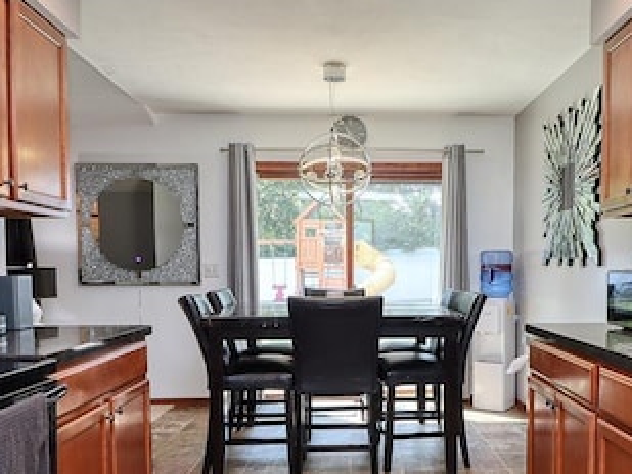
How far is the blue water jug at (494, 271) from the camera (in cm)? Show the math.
Edge pixels: (496, 250), (496, 298)
Physical span ≈ 38.2 cm
Apparent span = 298 - 250 = 48 px
Focal length ≈ 650 px
Depth = focal length · physical span / apparent span = 650 · 38.2 / 48 = 517.3 cm
